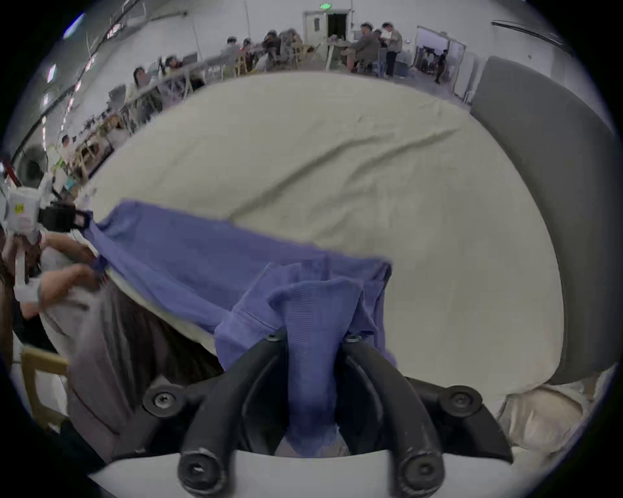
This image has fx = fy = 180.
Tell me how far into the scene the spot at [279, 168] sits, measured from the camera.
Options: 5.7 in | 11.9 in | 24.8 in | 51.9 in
11.9 in
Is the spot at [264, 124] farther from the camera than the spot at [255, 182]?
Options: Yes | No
Yes
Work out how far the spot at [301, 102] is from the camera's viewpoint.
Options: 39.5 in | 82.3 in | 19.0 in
19.0 in
